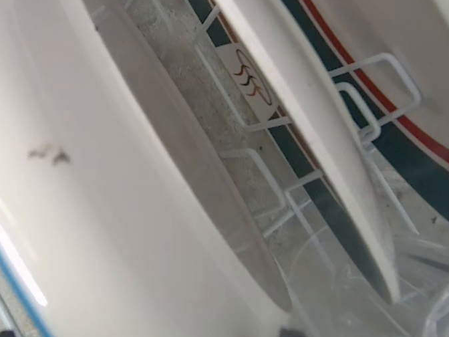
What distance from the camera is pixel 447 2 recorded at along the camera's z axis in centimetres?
9.8

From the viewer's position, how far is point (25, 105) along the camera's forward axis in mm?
67

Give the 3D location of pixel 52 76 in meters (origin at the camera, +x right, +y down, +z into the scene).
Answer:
(-0.031, -0.015, 0.075)

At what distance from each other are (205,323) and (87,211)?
29mm

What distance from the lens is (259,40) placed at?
0.106m

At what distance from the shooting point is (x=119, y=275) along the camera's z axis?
0.072 metres

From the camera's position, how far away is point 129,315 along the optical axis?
7.2cm

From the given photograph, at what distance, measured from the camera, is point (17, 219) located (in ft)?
0.210

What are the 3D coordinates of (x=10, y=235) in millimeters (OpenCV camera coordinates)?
(-32, 9, 64)

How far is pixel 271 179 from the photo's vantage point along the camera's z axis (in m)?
0.281

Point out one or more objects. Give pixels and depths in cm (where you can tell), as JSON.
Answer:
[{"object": "blue-rimmed plate", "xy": [39, 150], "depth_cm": 6.7}, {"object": "banded plates", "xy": [407, 31]}]

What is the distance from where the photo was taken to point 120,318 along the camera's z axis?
0.234 feet

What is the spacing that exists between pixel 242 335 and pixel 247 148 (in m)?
0.191

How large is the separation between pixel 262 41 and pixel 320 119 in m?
0.022
